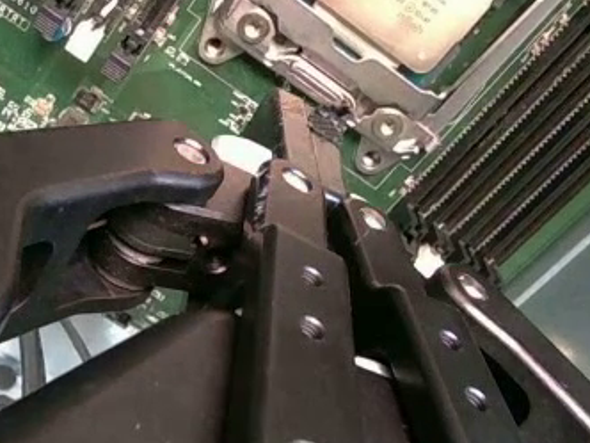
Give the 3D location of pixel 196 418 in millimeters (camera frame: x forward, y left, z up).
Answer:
(72, 10, -20)

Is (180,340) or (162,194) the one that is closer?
(180,340)

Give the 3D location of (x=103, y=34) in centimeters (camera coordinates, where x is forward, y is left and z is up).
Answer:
(17.6, 4.9, 4.8)

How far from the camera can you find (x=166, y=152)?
110 millimetres

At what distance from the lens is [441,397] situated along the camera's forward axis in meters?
0.085

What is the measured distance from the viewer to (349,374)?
0.081 meters

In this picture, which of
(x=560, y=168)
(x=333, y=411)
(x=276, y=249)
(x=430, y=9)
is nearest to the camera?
(x=333, y=411)

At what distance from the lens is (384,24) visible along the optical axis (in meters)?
0.182

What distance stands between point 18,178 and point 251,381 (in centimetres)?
3.8

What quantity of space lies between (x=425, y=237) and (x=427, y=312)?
0.365ft

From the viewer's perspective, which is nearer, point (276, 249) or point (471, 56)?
point (276, 249)

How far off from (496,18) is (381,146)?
0.046 metres

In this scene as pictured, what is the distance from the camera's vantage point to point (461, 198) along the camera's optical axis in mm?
211

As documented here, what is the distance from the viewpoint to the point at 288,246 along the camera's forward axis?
0.330 feet

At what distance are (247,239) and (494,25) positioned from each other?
0.371 ft

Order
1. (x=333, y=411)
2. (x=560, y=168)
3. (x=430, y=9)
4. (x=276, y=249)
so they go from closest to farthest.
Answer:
(x=333, y=411) → (x=276, y=249) → (x=430, y=9) → (x=560, y=168)

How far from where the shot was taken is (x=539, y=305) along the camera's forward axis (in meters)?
0.218

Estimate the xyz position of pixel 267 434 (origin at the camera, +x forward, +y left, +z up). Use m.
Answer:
(0.066, 0.003, -0.020)

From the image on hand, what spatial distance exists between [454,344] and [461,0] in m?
0.110

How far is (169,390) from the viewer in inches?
2.89

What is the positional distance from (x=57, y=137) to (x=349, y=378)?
0.052 metres

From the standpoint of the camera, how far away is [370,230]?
12.4cm

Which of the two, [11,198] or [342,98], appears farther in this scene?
[342,98]
